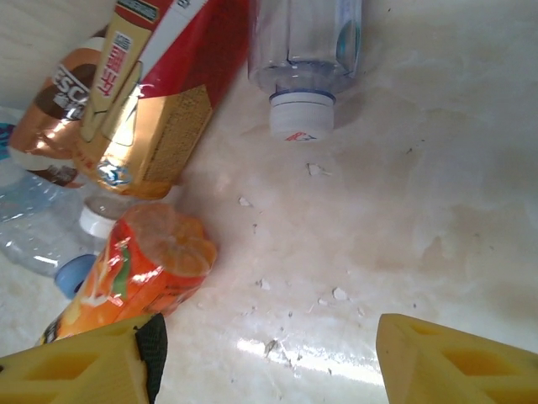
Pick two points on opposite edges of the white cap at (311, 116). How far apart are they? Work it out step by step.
True size ≈ 3.0 cm
Opposite edges: (271, 116), (333, 116)
Size in the image = 333 - 271 = 62 px
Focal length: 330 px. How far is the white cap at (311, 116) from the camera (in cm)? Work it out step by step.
Distance = focal length · true size / size in the image = 330 · 3.0 / 62 = 16.0 cm
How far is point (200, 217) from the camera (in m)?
0.23
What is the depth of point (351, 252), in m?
0.18
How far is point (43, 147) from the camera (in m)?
0.22
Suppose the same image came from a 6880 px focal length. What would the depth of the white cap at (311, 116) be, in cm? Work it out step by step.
Distance = focal length · true size / size in the image = 6880 · 3.0 / 62 = 332.9 cm
